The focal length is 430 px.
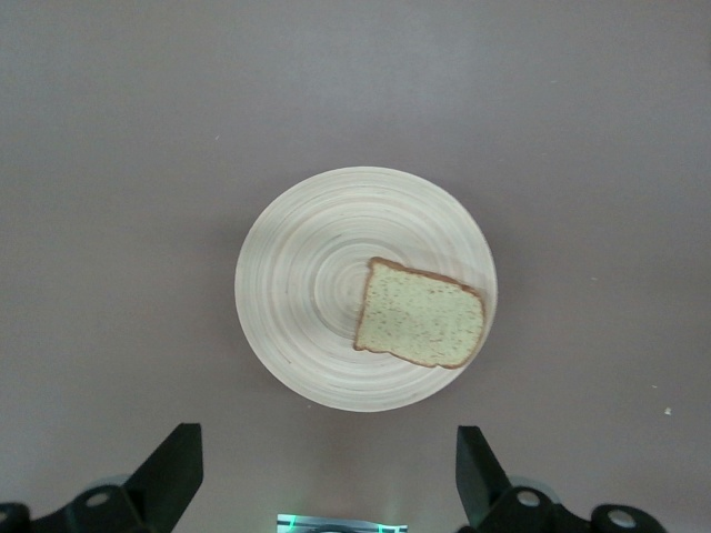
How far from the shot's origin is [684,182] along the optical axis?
48.4 cm

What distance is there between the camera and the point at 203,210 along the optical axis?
1.654 feet

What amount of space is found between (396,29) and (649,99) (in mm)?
283

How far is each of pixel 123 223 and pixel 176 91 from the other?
6.57 inches

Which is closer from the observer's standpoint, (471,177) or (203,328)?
(471,177)

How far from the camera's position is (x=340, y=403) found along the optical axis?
532mm

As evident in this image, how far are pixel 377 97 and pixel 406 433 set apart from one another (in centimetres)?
43.2

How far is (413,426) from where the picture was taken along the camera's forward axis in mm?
586

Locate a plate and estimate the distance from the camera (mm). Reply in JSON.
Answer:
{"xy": [294, 300], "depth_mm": 516}

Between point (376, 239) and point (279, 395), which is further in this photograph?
point (279, 395)

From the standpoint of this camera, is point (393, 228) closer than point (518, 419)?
Yes

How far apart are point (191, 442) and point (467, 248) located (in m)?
0.388

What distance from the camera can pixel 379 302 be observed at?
500 mm

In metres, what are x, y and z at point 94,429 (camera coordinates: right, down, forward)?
(-0.368, 0.220, 0.595)

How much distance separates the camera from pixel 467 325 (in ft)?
1.579

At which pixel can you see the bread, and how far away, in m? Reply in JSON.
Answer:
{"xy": [422, 317], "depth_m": 0.491}

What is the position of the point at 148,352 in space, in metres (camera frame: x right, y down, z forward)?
(-0.275, 0.106, 0.559)

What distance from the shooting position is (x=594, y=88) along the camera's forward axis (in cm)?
45.7

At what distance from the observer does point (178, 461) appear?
0.428ft
